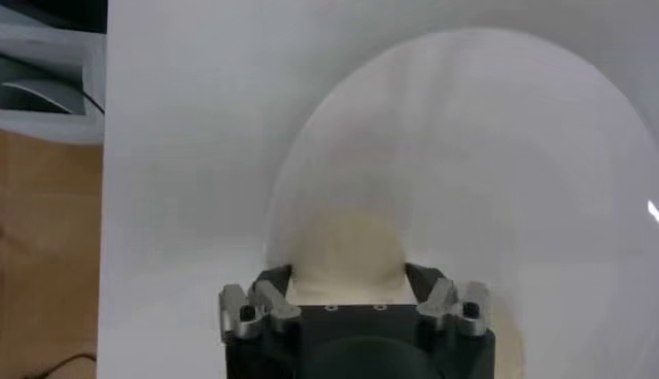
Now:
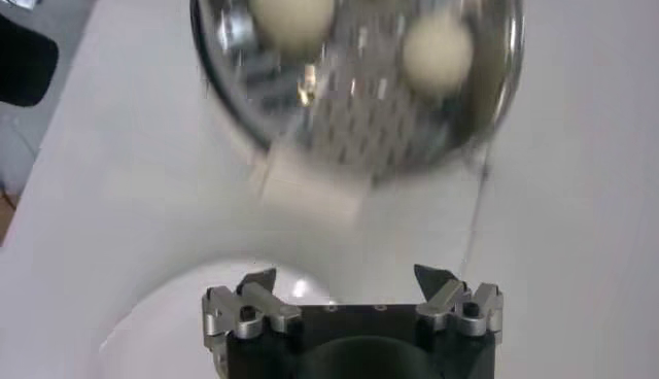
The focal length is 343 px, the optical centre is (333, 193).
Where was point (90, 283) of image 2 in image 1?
[226, 139]
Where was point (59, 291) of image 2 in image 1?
[188, 155]
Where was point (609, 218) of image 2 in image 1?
out of view
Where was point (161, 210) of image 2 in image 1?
[301, 14]
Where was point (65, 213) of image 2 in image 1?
[170, 37]
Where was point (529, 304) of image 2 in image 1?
out of view
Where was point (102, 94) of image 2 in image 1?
out of view
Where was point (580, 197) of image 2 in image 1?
out of view
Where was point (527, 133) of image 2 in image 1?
out of view
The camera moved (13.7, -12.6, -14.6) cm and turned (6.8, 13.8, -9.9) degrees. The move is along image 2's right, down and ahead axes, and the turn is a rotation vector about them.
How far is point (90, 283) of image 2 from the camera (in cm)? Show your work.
In image 1: (226, 139)
Lens distortion: small
With the camera's turn undone = (226, 139) rotated by (-6.8, -13.8, 9.9) degrees = (138, 150)
Parallax in y = 150 − 283 = -133 px
Pixels from centre = 150 − 193 = -43 px
Depth = (focal length × move down − pixels from centre × move ahead) ÷ parallax = (343 × (-12.6) − (-43) × (-14.6)) ÷ (-133) = (-4321.8 − 627.8) ÷ (-133) = -4949.6 ÷ (-133) = 37.2 cm
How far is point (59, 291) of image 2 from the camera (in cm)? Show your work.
In image 1: (188, 155)
Lens distortion: small
With the camera's turn undone = (188, 155) rotated by (-6.8, -13.8, 9.9) degrees = (87, 158)
Parallax in y = 158 − 291 = -133 px
Pixels from centre = 158 − 193 = -35 px
Depth = (focal length × move down − pixels from centre × move ahead) ÷ parallax = (343 × (-12.6) − (-35) × (-14.6)) ÷ (-133) = (-4321.8 − 511) ÷ (-133) = -4832.8 ÷ (-133) = 36.3 cm
